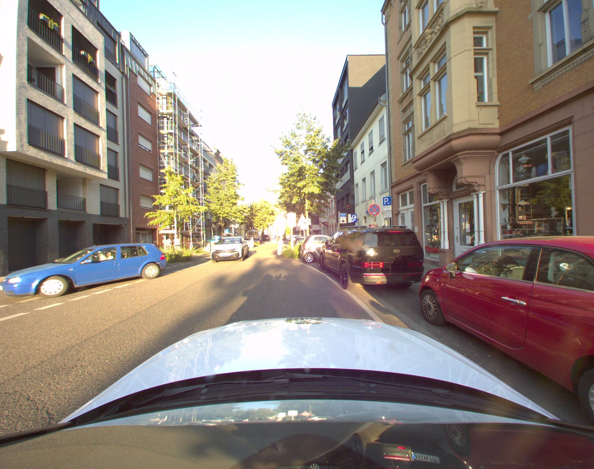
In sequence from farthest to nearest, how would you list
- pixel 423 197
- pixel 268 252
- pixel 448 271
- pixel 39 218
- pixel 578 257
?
pixel 268 252, pixel 39 218, pixel 423 197, pixel 448 271, pixel 578 257

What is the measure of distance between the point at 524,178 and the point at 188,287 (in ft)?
34.0

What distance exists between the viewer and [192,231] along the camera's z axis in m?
25.9

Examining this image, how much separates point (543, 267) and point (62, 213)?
20006 mm

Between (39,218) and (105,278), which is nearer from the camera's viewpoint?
(105,278)

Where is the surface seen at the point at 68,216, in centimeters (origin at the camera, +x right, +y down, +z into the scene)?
(-1419, -98, 1357)

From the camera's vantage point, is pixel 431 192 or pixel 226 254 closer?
pixel 431 192

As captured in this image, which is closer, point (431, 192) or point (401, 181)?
point (431, 192)

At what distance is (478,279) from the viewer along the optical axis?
9.14ft

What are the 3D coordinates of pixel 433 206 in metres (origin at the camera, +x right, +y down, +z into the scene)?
(6.49, -1.29, 10.89)

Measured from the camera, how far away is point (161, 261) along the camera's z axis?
354 inches

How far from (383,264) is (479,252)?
253 cm

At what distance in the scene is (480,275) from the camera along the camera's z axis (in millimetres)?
2813

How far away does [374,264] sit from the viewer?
5.30 metres

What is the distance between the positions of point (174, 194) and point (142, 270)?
864 centimetres

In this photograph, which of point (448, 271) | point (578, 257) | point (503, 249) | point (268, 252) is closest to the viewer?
point (578, 257)

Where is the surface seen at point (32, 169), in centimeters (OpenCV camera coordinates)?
(-1438, -335, 1190)

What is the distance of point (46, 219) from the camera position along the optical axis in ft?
41.0

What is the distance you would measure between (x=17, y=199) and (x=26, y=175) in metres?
1.39

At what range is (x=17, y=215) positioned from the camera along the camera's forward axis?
1104 centimetres

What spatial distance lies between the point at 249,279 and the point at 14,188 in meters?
13.4

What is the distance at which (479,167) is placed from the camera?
720cm

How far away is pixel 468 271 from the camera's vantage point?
9.93ft
